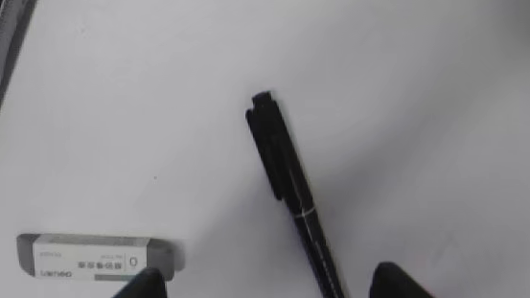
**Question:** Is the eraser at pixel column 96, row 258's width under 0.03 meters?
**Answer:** Yes.

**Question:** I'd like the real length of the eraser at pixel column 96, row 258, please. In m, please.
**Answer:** 0.062 meters.

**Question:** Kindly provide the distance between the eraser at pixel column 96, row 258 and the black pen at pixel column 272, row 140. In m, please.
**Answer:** 0.085 meters.

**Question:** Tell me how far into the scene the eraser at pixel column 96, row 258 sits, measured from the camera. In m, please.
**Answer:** 0.190 meters.

